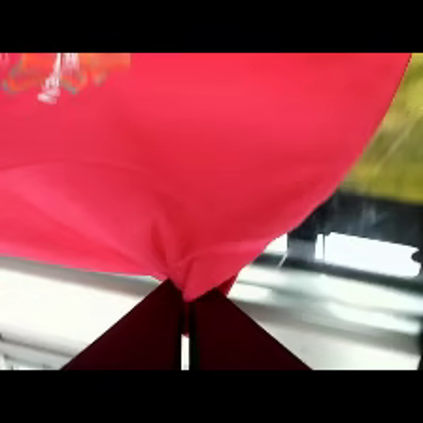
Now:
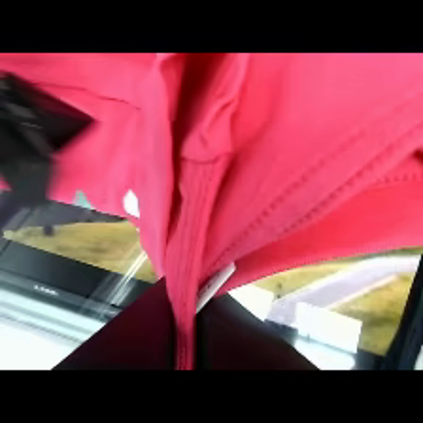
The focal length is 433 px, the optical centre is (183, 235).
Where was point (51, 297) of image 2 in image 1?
out of view
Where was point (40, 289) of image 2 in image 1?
out of view
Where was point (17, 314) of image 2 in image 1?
out of view
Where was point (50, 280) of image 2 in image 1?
out of view
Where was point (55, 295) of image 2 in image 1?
out of view
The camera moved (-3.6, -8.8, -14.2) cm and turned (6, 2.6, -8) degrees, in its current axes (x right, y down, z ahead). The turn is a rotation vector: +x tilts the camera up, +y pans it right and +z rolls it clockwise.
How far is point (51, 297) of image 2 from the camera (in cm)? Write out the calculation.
Match in image 1: out of view, so can't triangulate
Depth by eye ≈ 54.2 cm
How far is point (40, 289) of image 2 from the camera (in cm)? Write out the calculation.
Match in image 1: out of view, so can't triangulate
Depth by eye ≈ 54.3 cm
